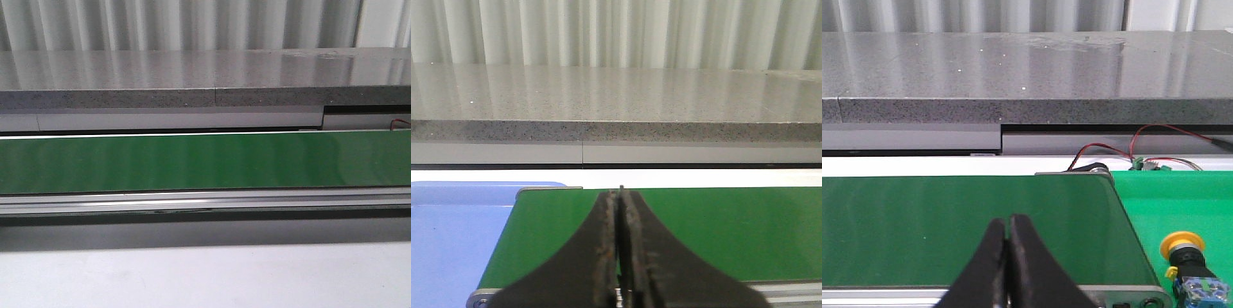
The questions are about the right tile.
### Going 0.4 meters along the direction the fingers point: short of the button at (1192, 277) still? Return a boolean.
False

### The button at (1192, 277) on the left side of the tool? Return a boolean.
False

